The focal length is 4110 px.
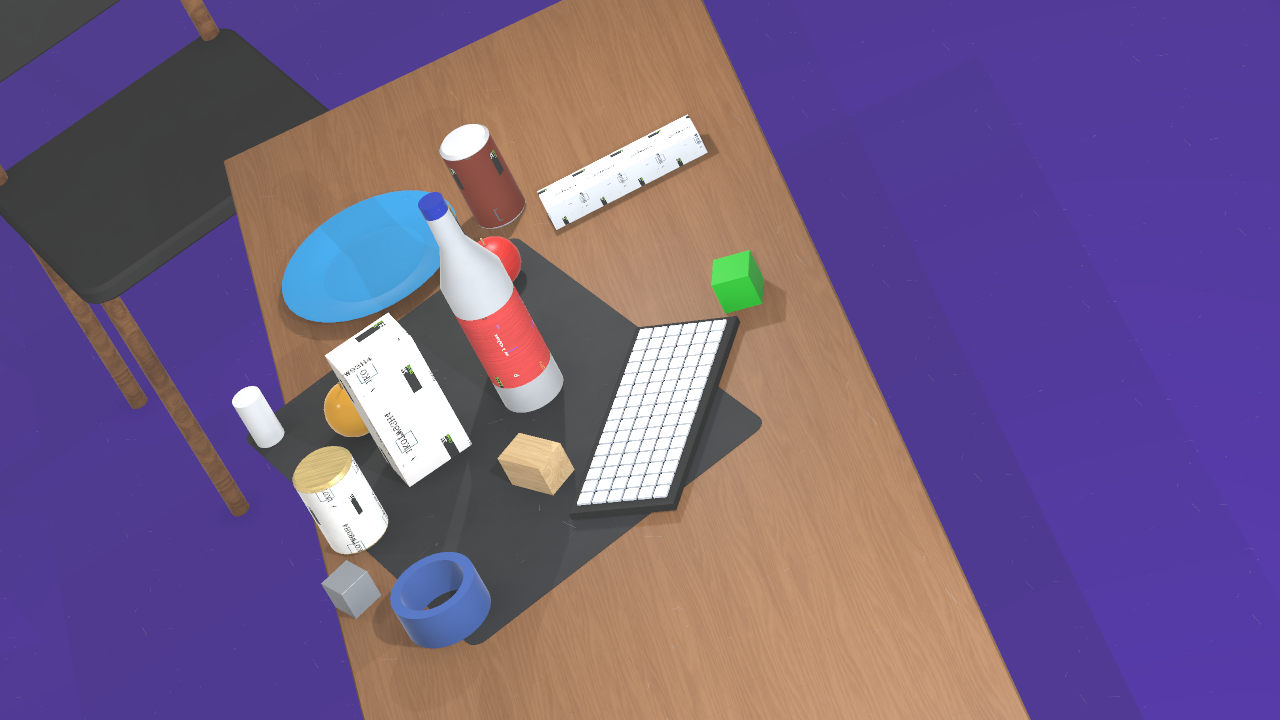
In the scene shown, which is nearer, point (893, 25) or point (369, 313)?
point (369, 313)

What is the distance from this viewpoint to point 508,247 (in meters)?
4.953

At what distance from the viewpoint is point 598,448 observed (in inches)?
183.31

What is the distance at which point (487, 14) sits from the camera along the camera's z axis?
22.017 ft

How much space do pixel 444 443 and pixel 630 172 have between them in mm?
463

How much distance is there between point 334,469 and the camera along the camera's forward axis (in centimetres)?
465.8

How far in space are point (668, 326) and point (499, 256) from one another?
0.275 m

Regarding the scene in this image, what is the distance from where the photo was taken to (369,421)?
471.5 centimetres

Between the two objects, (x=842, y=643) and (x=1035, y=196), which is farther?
(x=1035, y=196)

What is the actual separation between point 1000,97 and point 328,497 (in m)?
1.709

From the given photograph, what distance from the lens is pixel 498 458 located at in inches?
183.84

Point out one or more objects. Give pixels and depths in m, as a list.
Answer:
- box (398, 399): 4.703 m
- block (737, 281): 4.744 m

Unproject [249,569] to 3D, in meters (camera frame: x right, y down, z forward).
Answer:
(-0.558, 0.299, 5.877)

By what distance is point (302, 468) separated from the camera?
468.2 cm

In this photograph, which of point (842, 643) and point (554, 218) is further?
point (554, 218)

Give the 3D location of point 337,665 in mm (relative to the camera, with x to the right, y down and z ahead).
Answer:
(-415, 419, 5646)

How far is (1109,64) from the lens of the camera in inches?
235.14

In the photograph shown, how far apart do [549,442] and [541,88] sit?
75.5 centimetres
